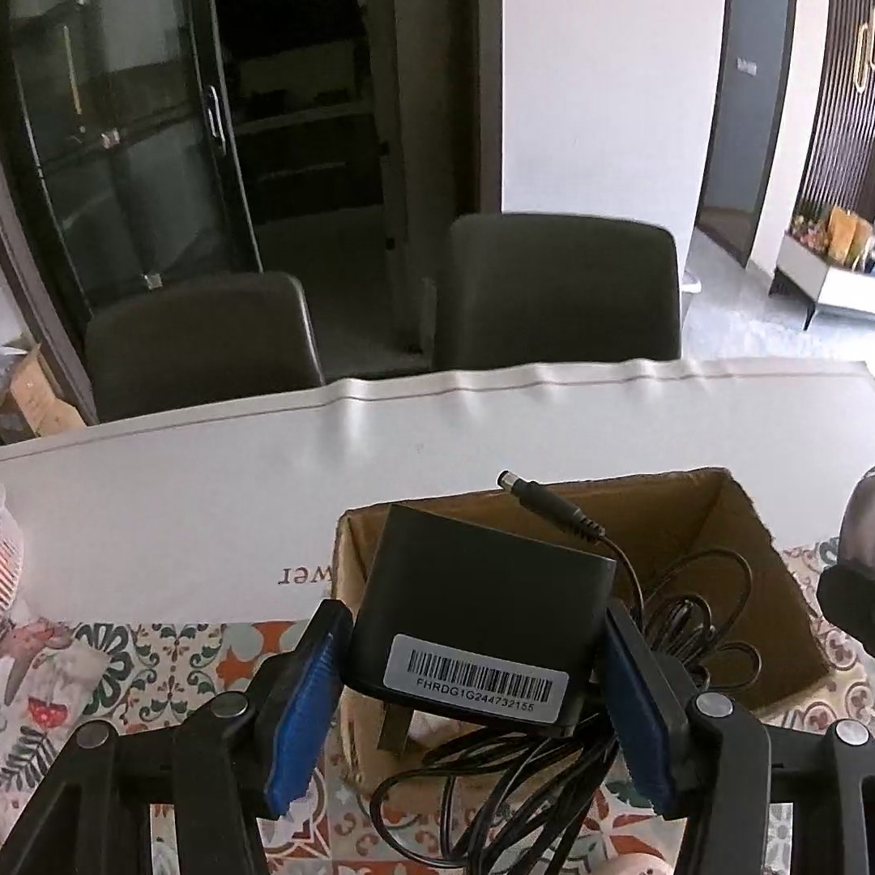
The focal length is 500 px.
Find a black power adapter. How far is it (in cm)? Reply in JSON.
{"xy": [477, 625], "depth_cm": 10.0}
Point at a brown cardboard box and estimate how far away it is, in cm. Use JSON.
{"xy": [662, 519], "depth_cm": 30.6}
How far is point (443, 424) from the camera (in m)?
0.53
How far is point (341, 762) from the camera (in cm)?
30.9
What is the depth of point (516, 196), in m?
1.18
